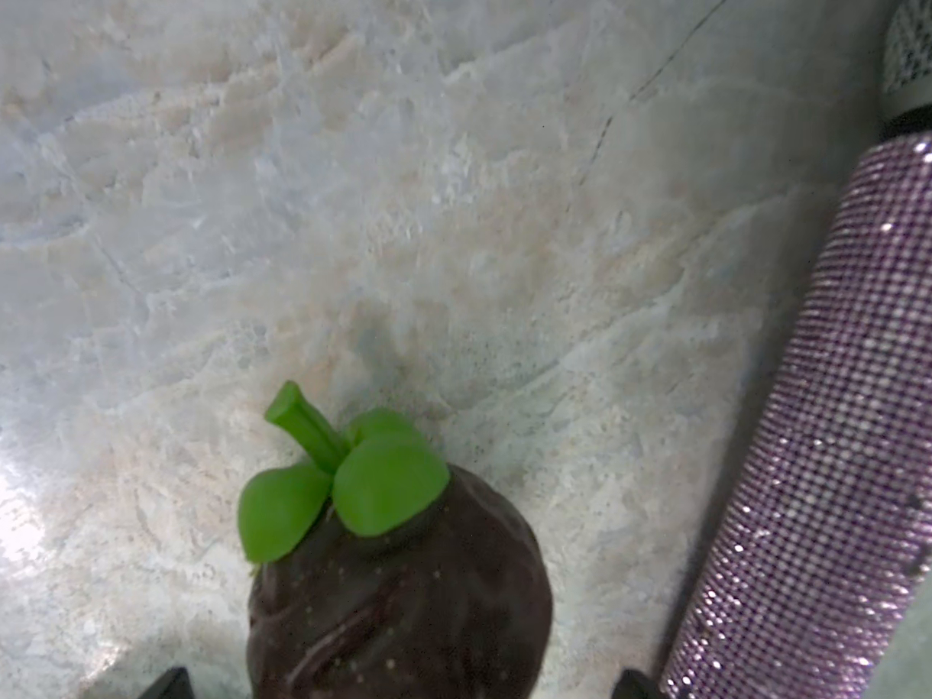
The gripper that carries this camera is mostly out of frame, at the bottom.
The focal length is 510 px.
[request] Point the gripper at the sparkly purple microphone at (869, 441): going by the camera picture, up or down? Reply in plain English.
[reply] Should be up.
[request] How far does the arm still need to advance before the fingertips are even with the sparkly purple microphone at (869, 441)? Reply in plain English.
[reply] The sparkly purple microphone at (869, 441) is 3.2cm ahead.
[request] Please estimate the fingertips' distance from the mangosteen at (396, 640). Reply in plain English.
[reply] About 2.0cm from the mangosteen at (396, 640).
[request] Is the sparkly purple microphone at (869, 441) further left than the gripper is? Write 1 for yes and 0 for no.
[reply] 0
